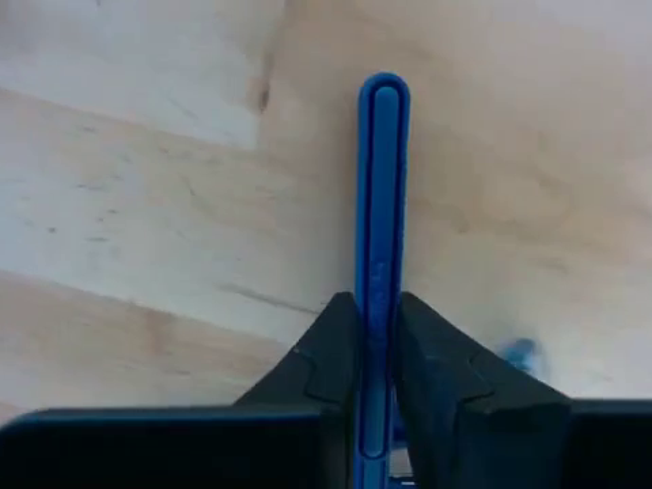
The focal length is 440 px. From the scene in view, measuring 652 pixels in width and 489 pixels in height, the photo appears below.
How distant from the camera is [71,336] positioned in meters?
0.121

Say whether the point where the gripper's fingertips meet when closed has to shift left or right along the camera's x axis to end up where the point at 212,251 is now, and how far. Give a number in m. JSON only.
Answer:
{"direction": "left", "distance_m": 0.041}

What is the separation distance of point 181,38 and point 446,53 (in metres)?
0.055

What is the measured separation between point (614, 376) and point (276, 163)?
0.326ft

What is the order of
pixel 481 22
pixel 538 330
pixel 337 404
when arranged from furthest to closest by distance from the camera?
pixel 538 330 → pixel 481 22 → pixel 337 404

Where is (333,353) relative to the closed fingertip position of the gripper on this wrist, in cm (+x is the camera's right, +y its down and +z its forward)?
(-1.3, 0.0, -3.6)

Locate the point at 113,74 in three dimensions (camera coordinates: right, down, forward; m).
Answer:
(-0.046, -0.037, 0.096)

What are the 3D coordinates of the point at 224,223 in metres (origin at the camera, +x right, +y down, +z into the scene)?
(-0.024, -0.005, 0.105)

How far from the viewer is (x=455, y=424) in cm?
6.1

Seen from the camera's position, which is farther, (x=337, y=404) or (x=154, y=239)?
(x=154, y=239)

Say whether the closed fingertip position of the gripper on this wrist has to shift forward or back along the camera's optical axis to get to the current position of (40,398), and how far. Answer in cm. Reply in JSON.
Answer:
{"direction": "forward", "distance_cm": 2.0}

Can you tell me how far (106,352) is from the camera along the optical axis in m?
0.121

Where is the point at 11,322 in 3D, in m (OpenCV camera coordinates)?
(-0.085, 0.021, 0.121)

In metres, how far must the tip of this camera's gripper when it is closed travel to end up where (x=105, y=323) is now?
0.073

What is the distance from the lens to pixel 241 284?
11.1 centimetres

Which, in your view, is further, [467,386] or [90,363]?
[90,363]

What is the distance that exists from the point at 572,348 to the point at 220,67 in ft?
0.347

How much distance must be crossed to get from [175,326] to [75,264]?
29 millimetres

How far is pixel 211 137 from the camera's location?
99mm

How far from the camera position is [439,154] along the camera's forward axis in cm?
9.5

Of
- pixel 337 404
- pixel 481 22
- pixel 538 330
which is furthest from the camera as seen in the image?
pixel 538 330

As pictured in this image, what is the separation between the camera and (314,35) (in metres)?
0.090

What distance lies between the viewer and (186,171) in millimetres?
102

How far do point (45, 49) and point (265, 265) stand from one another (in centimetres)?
6.7

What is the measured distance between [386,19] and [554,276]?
0.225 feet

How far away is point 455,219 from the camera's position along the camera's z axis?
100 millimetres

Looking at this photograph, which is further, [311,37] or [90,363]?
[90,363]
